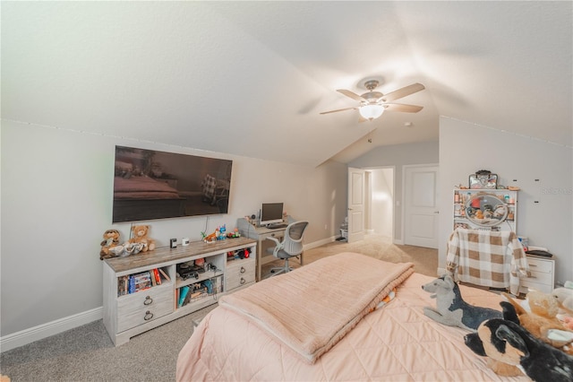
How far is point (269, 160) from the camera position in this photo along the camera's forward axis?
431cm

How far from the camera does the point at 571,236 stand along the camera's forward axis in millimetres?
2854

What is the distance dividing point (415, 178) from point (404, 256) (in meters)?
1.97

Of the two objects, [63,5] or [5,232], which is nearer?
[63,5]

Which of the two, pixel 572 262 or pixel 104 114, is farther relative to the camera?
pixel 572 262

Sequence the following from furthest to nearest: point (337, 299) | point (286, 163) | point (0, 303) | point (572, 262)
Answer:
point (286, 163), point (572, 262), point (0, 303), point (337, 299)

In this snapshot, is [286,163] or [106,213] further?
[286,163]

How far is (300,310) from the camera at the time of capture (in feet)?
4.46

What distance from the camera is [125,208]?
251 cm

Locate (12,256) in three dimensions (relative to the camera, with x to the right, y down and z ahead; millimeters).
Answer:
(-2428, 582, 1991)

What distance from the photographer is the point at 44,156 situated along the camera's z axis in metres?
2.13

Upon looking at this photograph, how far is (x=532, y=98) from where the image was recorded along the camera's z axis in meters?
1.88

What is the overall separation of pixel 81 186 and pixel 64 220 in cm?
35

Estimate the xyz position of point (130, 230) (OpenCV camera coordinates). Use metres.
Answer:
(-1.83, 0.46, 2.63)

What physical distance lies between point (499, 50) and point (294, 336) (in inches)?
81.2

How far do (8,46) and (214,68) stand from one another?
4.30 feet

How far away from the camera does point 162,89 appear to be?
2.11 metres

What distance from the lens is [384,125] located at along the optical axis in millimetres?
4426

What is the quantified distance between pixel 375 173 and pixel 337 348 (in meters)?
6.74

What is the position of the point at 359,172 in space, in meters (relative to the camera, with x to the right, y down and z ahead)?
(2.02, -0.51, 6.24)

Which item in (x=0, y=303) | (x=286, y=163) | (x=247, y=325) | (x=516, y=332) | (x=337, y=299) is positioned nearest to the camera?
(x=516, y=332)

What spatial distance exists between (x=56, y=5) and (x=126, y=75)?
1.87ft

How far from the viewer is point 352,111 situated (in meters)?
3.50
